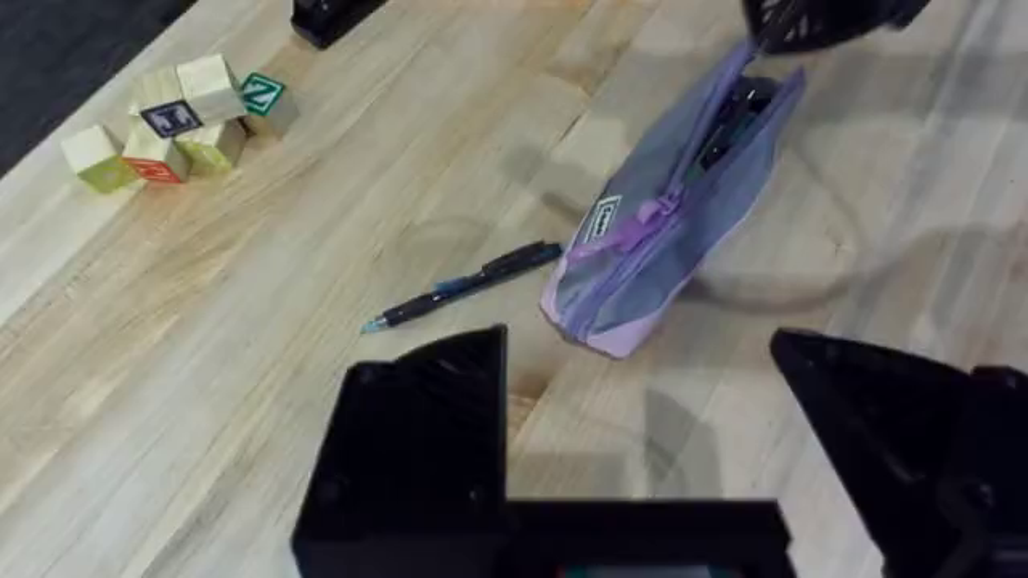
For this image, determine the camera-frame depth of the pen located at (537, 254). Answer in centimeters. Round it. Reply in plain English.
In this image, the depth of the pen located at (537, 254) is roughly 40 centimeters.
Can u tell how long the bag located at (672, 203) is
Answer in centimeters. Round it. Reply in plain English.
At its longest, the bag located at (672, 203) measures roughly 21 centimeters.
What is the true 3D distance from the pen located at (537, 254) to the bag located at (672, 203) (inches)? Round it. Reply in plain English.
As the crow flies, the pen located at (537, 254) to the bag located at (672, 203) is 5 inches.
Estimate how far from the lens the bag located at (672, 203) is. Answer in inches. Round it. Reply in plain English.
The distance from the camera to the bag located at (672, 203) is 12 inches.
